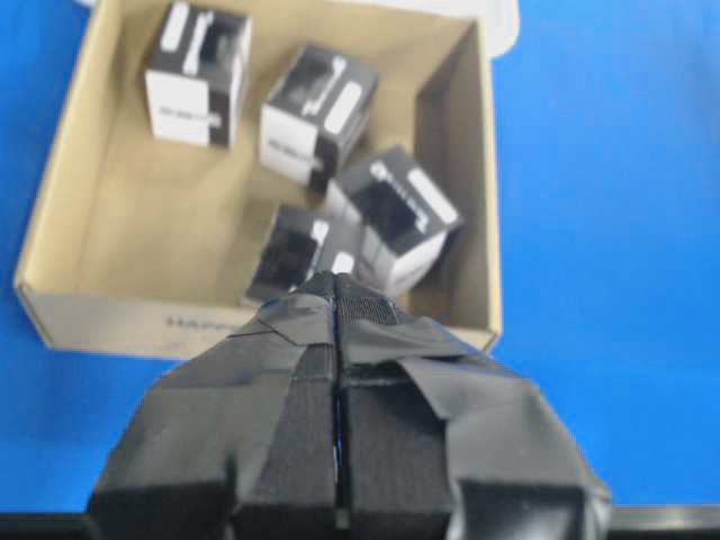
the spot at pixel 384,485 depth (from camera) (centimetres)	7.9
front-most of the spot at pixel 693,104, the spot at pixel 518,417	spot at pixel 518,417
depth reading for the spot at pixel 102,300 (centimetres)	29.2
dist the spot at pixel 518,417 to the spot at pixel 541,207 (centimetres)	35.0
proximity winner the spot at pixel 105,257 vs the spot at pixel 677,205	spot at pixel 105,257
the spot at pixel 541,207 distance from lens (centimetres)	42.0
point-to-point distance the spot at pixel 693,104–the spot at pixel 384,485 (centimetres)	48.3
